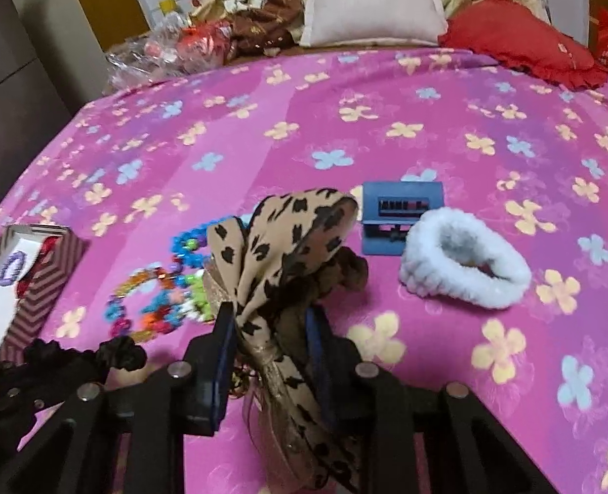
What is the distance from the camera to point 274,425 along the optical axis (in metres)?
0.097

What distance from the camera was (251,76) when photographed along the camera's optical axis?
512 millimetres

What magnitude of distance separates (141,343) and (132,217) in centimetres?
16.1

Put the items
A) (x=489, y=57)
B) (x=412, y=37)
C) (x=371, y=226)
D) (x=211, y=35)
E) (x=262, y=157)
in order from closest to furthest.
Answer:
(x=371, y=226) → (x=262, y=157) → (x=489, y=57) → (x=412, y=37) → (x=211, y=35)

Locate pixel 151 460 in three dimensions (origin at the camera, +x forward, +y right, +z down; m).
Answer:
(0.044, -0.029, 0.044)

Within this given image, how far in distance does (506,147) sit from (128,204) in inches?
17.20

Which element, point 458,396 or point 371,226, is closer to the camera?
point 458,396

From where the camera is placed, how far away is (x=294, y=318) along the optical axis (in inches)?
4.57

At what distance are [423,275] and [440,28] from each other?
2.467 feet

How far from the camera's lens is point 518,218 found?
206mm

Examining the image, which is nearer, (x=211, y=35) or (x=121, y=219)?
(x=121, y=219)

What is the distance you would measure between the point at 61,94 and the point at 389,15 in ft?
5.485

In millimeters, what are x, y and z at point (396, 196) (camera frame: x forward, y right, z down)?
(212, 69, -36)

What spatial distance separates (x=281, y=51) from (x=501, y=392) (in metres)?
0.868

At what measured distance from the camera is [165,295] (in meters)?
0.203

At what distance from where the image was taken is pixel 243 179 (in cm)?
29.8

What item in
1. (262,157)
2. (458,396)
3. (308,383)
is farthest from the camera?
(262,157)

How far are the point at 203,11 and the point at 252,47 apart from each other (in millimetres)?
279

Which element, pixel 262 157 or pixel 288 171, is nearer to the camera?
pixel 288 171

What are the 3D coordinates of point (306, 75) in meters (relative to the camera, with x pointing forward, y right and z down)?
(0.436, 0.011, -0.278)

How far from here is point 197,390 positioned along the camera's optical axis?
0.234ft

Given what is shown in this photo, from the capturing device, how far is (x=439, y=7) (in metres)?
0.560

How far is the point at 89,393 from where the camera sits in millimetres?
57
